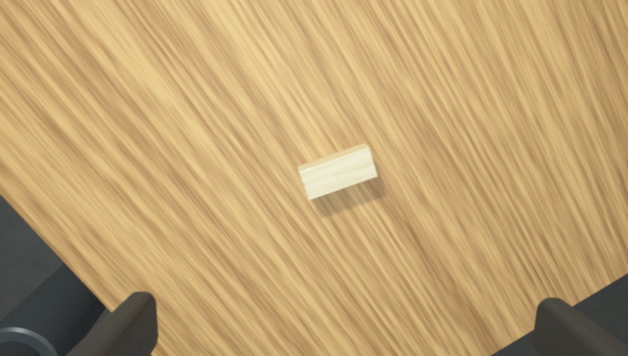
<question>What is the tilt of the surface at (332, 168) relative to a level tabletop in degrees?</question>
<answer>0</answer>
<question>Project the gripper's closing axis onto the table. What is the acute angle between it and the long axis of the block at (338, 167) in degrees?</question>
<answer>19</answer>
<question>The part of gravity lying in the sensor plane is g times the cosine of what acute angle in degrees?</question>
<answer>74</answer>
